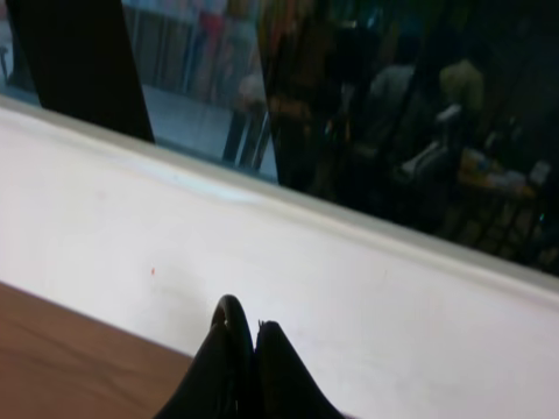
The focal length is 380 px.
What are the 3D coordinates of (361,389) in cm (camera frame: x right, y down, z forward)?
(14.4, 32.1, 68.6)

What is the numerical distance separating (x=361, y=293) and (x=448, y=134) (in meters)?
0.314

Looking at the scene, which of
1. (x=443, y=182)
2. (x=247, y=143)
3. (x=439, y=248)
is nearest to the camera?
(x=439, y=248)

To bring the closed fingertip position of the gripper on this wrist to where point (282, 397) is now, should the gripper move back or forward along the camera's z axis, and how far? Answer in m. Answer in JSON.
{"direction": "back", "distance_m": 0.035}

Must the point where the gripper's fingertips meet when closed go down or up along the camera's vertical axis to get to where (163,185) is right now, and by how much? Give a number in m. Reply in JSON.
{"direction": "up", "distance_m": 0.071}

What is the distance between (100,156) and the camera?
1.901ft

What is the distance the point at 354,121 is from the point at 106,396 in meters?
0.633

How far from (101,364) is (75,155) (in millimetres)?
373

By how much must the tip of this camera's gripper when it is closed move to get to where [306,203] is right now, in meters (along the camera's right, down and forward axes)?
(0.049, -0.044, 0.483)

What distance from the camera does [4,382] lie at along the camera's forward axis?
566mm

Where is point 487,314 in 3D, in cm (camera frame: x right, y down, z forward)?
(30.4, 15.5, 58.2)

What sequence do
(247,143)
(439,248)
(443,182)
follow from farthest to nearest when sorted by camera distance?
(443,182) → (247,143) → (439,248)

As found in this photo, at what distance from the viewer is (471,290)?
570 mm

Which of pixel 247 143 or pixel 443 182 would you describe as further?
pixel 443 182

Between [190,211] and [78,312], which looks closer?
[190,211]

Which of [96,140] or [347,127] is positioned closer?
[96,140]

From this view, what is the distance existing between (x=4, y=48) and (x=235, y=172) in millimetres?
444

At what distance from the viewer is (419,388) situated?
663mm

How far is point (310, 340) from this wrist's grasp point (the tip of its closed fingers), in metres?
0.598

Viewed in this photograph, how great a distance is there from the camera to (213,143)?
662 millimetres

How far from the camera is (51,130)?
0.579m

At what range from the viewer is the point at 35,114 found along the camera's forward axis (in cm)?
59.3

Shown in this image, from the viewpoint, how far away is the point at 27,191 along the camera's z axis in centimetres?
62.8

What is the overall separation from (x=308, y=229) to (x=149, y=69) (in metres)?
0.377

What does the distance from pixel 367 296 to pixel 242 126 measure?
344 millimetres

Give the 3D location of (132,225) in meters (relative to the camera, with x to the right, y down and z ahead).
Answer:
(-0.250, 0.027, 0.620)

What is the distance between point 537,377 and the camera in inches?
24.19
